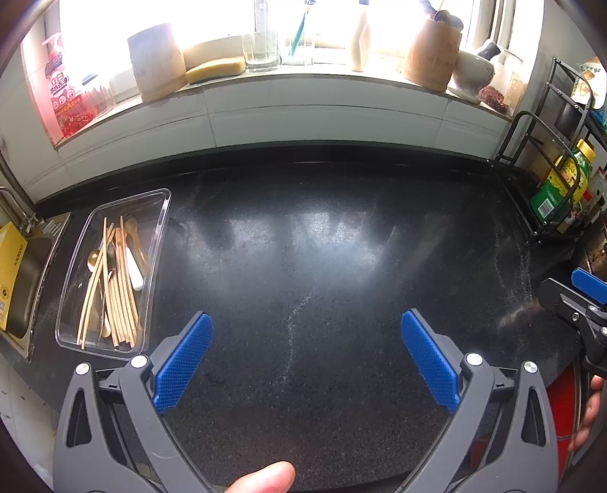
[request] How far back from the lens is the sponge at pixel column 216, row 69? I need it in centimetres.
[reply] 28.3
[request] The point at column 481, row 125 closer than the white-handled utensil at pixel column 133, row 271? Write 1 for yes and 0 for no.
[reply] 0
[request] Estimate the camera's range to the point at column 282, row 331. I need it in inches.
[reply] 10.1
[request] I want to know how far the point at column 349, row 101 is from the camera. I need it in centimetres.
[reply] 34.0
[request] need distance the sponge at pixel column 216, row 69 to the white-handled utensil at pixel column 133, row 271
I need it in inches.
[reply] 13.7
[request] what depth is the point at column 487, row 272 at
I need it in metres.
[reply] 0.297
